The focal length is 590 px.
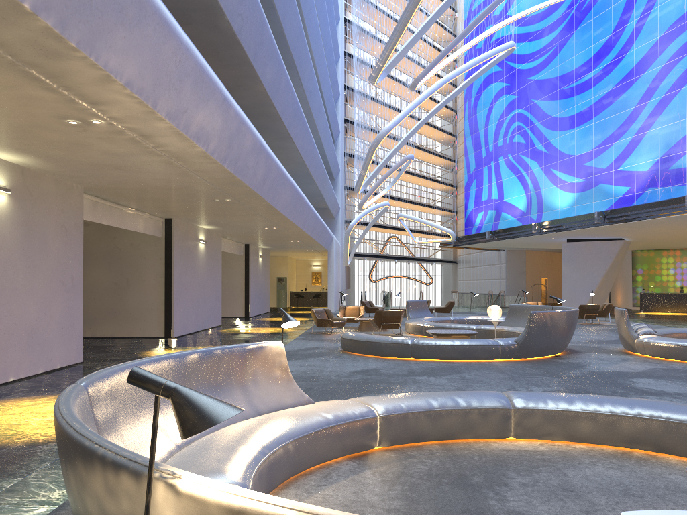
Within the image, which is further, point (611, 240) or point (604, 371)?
point (611, 240)

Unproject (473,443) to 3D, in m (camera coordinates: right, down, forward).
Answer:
(1.24, 1.58, 5.67)

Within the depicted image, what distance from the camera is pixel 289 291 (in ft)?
135

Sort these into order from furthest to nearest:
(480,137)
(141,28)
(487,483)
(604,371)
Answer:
(480,137) → (604,371) → (141,28) → (487,483)

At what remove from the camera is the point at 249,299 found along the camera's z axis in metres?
27.8

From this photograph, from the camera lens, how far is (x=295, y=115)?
1727cm

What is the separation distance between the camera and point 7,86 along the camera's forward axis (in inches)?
228

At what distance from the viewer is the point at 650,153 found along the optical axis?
83.0 ft

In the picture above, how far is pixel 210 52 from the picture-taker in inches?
525

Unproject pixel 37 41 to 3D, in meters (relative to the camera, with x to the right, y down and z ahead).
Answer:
(-2.43, -1.88, 4.73)

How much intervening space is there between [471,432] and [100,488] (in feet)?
14.1

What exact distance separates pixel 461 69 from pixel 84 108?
2215 centimetres

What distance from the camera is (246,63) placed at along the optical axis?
45.9ft

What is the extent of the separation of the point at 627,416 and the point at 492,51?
2427 cm

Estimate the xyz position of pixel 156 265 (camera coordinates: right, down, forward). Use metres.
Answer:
(-5.36, -0.36, 17.06)

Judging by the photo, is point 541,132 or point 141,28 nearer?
point 141,28

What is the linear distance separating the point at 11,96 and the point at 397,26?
44.9 ft

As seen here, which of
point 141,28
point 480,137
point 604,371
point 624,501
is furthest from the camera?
point 480,137

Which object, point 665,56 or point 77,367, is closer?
point 77,367

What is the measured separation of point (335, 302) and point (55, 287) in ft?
77.6

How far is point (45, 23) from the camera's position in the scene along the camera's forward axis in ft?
14.4

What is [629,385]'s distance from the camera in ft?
29.2

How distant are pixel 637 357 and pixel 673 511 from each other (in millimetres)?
11206
